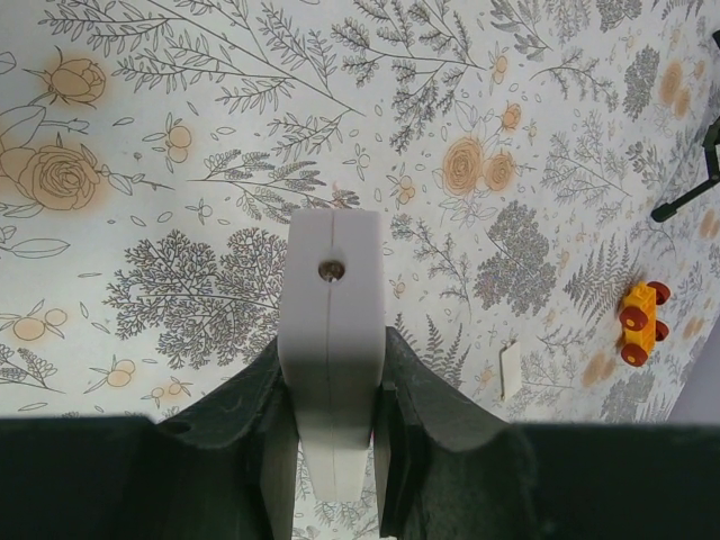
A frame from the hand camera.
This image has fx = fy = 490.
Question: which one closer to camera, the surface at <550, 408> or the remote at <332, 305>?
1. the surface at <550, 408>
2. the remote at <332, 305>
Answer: 2

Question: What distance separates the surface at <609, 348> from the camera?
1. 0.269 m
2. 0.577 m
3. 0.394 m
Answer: 2

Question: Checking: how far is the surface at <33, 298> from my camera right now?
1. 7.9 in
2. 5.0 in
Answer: 1

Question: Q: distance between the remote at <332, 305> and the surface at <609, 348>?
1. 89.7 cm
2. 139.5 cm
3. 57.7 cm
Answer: 3

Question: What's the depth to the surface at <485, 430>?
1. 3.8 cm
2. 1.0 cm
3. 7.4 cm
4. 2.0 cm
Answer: 3

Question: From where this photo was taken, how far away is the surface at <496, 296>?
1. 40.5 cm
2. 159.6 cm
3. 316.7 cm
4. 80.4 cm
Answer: 1

